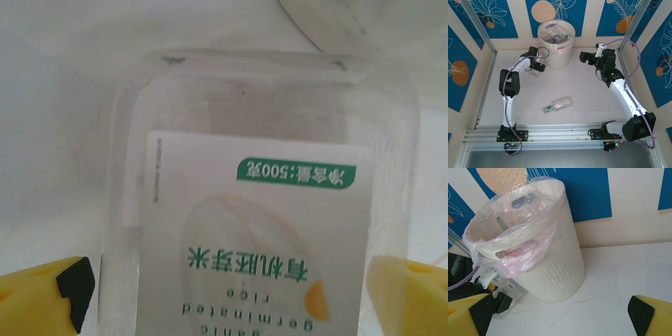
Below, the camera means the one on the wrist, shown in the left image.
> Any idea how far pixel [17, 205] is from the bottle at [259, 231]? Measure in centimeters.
I'd say 13.1 centimeters.
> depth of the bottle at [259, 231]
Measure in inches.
Close to 2.9 inches.
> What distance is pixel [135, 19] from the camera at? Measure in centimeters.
It's roughly 13.0 centimeters from the lens.
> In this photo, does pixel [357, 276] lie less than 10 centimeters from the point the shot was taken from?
yes
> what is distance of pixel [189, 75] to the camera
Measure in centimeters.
Maybe 12.5 centimeters.
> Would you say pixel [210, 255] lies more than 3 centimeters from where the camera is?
yes
